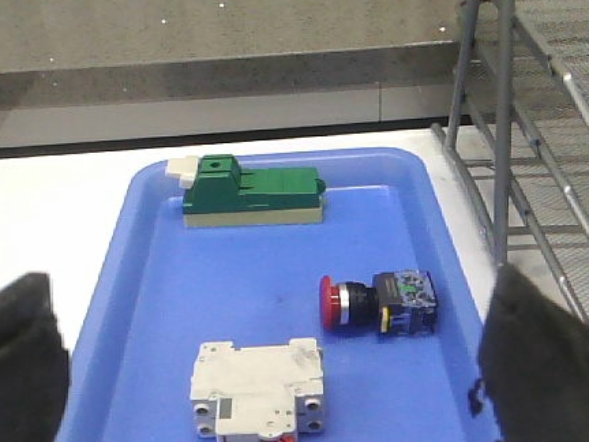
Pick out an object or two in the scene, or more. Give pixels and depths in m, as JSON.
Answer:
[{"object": "button", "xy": [376, 300], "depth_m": 0.455}]

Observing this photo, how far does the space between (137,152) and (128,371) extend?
29.3cm

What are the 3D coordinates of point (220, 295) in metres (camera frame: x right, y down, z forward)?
(-0.056, 0.056, 0.507)

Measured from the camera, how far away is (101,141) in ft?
2.262

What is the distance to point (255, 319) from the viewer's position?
0.484 meters

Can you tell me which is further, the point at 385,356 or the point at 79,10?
the point at 79,10

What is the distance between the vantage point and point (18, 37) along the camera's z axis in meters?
0.702

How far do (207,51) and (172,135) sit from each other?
0.099m

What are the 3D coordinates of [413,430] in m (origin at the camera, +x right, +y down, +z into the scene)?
(0.070, 0.122, 0.405)

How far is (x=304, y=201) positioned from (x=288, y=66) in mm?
158

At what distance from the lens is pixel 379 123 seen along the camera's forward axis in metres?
0.691

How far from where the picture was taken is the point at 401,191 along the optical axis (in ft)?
1.918

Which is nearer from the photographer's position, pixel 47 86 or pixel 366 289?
pixel 366 289

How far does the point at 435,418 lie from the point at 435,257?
0.121m

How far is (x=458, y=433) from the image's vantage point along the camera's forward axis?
402mm

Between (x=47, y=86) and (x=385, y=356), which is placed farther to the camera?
(x=47, y=86)

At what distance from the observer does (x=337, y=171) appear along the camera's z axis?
600 millimetres

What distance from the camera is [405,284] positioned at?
46.2 cm
